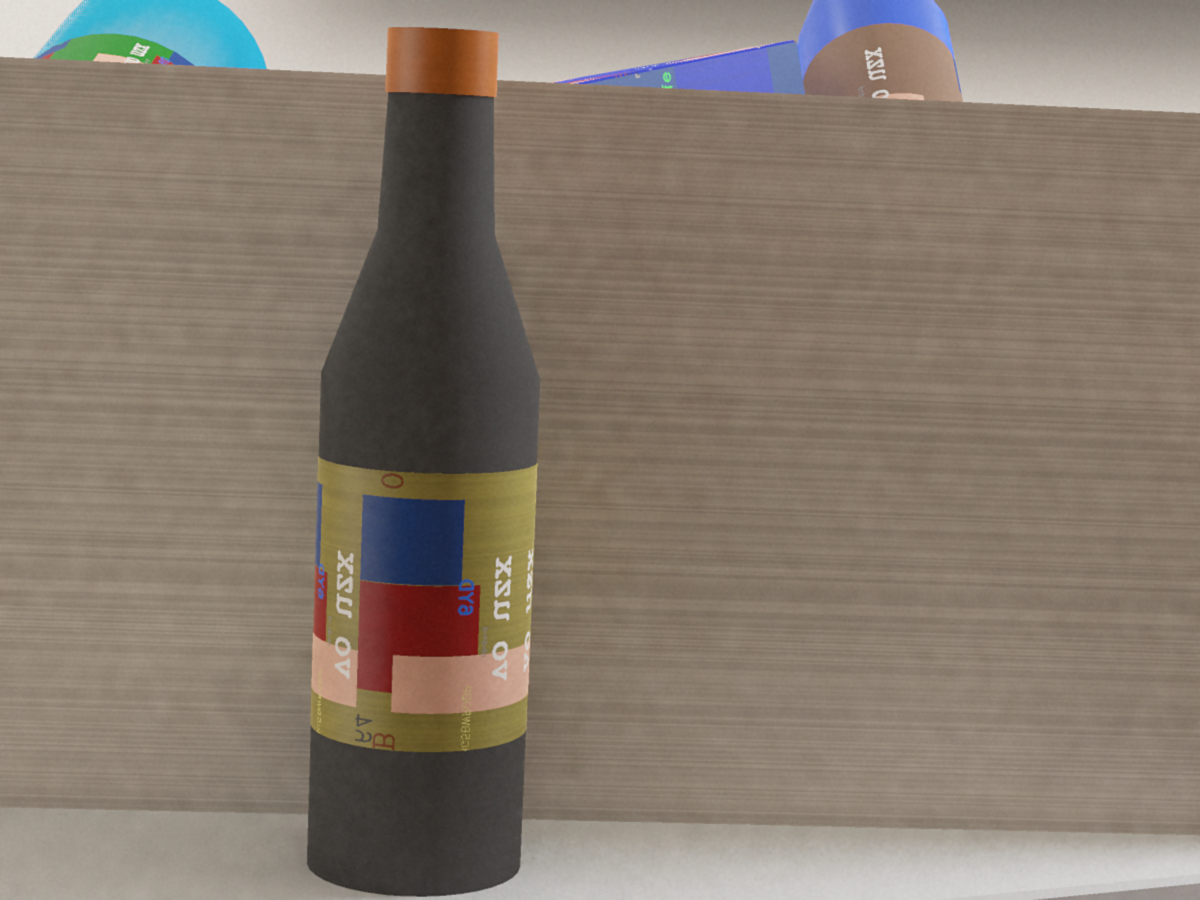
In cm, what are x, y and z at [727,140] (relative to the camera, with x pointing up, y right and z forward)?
(9.0, 3.7, 67.3)

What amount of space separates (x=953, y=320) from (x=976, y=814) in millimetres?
152

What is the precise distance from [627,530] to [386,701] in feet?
0.35

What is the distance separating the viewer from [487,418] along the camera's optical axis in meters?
0.61

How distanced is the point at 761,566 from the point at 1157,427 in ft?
0.41

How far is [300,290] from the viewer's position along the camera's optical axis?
0.67 m

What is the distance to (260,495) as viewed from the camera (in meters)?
0.68

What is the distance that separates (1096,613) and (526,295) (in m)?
0.20

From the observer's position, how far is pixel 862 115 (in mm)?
675

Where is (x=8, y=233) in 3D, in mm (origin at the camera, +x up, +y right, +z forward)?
(62, -170, 662)

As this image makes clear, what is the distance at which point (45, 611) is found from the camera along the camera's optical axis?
2.222 feet

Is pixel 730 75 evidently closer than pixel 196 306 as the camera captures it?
No

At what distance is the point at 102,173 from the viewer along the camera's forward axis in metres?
0.66

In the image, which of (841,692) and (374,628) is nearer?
(374,628)

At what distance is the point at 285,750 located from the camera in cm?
68.8

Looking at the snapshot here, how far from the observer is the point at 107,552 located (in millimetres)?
676

